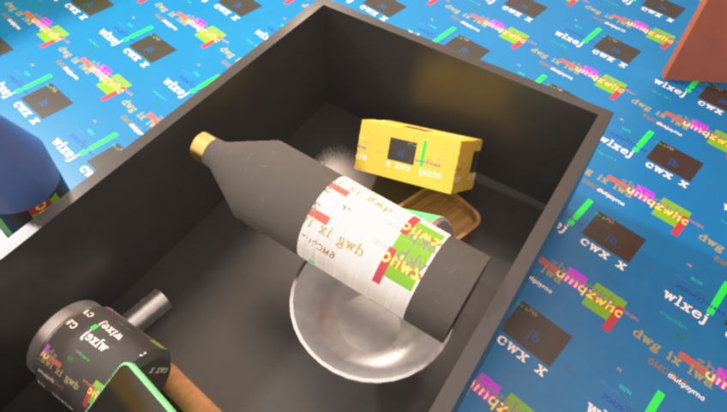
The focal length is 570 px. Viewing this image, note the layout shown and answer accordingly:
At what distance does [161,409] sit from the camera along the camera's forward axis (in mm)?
455

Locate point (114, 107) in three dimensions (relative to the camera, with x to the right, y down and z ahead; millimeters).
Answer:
(-377, -149, 864)

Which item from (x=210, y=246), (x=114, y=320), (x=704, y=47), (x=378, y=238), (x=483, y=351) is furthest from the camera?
(x=704, y=47)

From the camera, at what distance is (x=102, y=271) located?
61.3cm

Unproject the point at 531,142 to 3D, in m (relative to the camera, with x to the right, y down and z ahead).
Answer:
(0.209, -0.079, 0.709)

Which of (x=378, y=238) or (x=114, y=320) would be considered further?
(x=114, y=320)

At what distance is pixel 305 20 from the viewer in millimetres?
731

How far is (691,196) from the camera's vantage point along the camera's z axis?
2.580ft

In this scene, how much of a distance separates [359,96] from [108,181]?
1.275ft

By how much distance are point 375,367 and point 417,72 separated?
38.1 cm

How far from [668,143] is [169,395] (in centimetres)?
76.0

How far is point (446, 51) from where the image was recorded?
696 mm

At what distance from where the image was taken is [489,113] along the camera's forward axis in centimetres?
71.7

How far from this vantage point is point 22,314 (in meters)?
0.543

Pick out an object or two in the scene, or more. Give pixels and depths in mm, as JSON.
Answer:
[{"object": "jar", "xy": [91, 353], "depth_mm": 504}, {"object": "bottle", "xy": [346, 230], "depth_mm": 498}, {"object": "box", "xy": [417, 155], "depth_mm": 690}]

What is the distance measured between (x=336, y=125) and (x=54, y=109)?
1.394ft

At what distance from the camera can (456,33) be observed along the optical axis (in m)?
1.009

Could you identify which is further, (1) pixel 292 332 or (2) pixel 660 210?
(2) pixel 660 210
